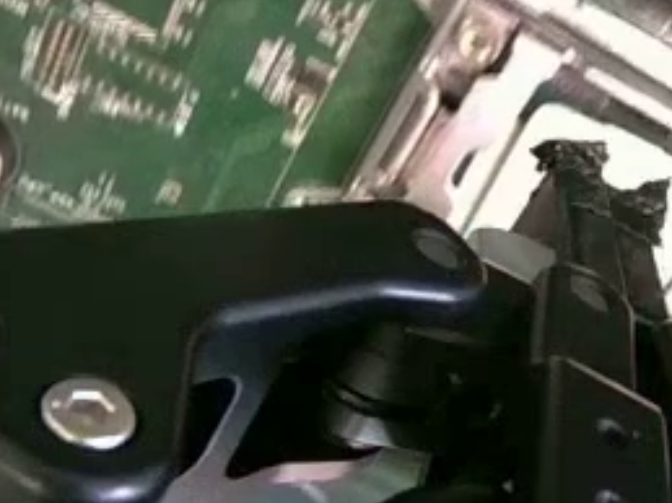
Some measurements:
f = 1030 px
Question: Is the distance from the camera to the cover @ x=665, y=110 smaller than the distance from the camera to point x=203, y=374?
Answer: no

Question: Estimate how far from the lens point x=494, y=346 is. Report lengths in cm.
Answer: 11.1 cm

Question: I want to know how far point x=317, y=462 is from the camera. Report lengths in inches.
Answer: 4.3 in

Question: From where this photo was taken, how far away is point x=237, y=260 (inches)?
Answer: 3.9 in

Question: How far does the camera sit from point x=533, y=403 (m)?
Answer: 0.092 m

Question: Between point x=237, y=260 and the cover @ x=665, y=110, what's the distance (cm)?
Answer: 11.8 cm

